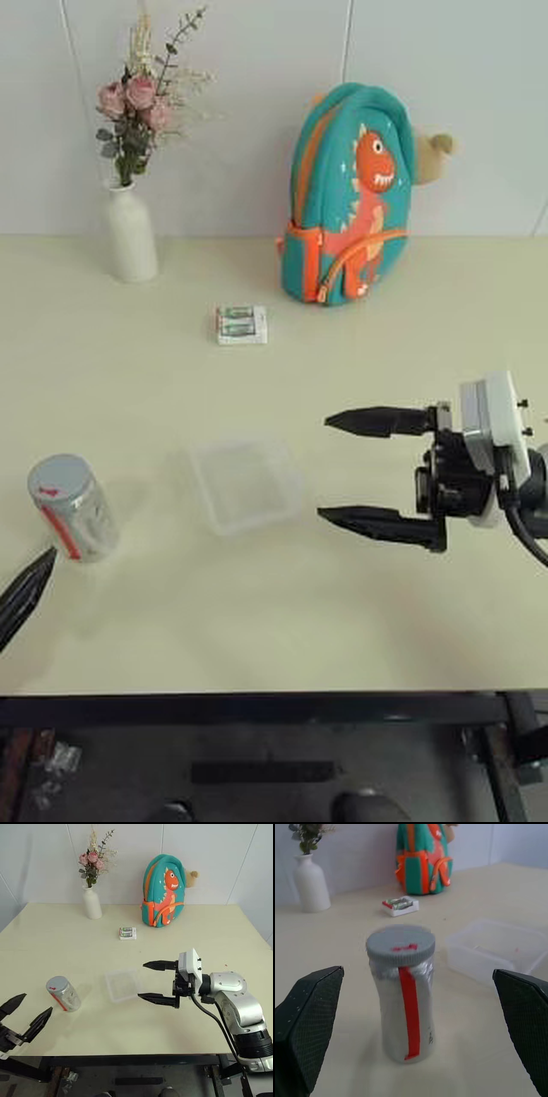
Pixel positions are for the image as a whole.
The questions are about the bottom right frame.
<question>How far apart, point to point, are point <407, 936> and the jar at <402, 1001>? (Unit: cm)</question>
<answer>4.8 cm</answer>
<question>How far apart, point to point, are point <385, 957> and point <456, 959>? (Unit: cm)</question>
<answer>19.1 cm</answer>
<question>How far apart, point to point, are point <415, 1009> and point <424, 848>? (Unit: cm)</question>
<answer>51.6 cm</answer>
<question>How far apart, point to point, are point <541, 1010> and point <431, 1082>? (Unit: cm)</question>
<answer>14.3 cm</answer>
<question>What is the distance between the camera and the jar at <402, 1001>? (Unit: cm)</question>
<answer>16.6 cm</answer>
